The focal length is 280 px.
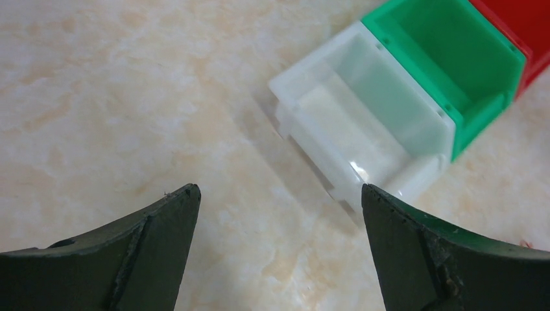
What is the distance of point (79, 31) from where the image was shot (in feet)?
1.086

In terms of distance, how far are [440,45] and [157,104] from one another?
35.2 cm

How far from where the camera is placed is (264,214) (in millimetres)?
305

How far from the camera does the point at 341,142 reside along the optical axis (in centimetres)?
33.2

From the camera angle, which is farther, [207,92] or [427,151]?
[207,92]

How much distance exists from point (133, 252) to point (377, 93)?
29.1 centimetres

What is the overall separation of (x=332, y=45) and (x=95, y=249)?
266 mm

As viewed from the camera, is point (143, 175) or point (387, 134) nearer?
point (143, 175)

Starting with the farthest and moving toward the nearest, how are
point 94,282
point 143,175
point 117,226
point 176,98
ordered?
point 176,98 → point 143,175 → point 117,226 → point 94,282

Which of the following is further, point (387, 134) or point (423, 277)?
point (387, 134)

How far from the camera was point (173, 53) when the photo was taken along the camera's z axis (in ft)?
1.107

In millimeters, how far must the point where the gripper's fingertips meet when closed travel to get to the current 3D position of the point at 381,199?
53

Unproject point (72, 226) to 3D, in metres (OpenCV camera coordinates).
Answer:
(-0.210, 0.072, 0.281)

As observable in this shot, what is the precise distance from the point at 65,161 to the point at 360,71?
13.12 inches

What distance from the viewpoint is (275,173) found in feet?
1.039

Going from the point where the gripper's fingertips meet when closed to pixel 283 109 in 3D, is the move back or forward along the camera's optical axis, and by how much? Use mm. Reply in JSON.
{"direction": "forward", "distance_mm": 111}

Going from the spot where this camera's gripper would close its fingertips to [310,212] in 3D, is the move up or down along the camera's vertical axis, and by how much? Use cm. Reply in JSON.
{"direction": "down", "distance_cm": 4.4}

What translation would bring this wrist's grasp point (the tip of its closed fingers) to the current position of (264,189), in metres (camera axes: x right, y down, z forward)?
(-0.017, 0.018, 0.162)

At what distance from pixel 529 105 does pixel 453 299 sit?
1.434 feet

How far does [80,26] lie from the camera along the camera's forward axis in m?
0.333

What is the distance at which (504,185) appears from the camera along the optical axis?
344 millimetres

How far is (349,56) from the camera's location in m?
0.309

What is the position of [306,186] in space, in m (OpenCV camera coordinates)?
(0.030, 0.035, 0.317)

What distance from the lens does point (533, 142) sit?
0.362 meters

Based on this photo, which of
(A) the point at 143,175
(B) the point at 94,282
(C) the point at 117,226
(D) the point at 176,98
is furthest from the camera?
(D) the point at 176,98

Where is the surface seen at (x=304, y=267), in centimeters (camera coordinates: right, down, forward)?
(2.6, 11.9, 29.7)

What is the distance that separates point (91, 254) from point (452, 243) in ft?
0.294
